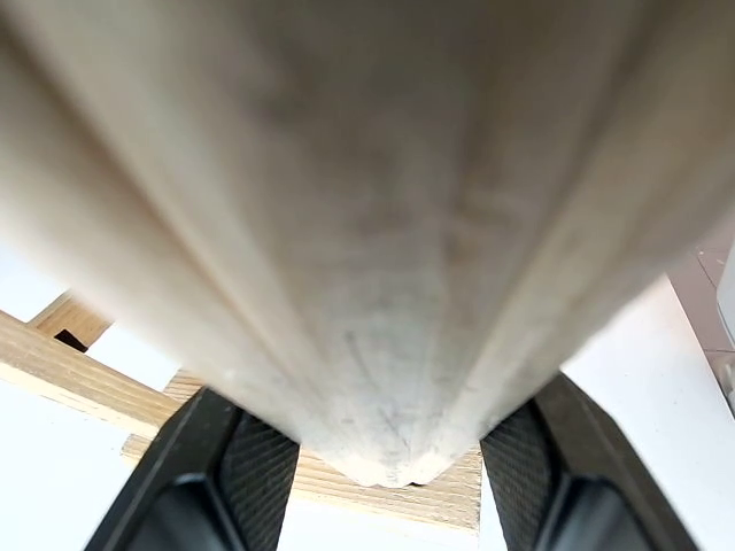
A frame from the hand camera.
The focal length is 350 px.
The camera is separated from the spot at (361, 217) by 4.1 centimeters.
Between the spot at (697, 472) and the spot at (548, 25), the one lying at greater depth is the spot at (697, 472).
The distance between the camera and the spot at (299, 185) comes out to 3.8 centimeters.
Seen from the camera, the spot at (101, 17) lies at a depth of 3.3 centimeters.
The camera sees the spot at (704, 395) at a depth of 24.2 centimeters.
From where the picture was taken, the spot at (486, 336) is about 5.3 centimeters away.
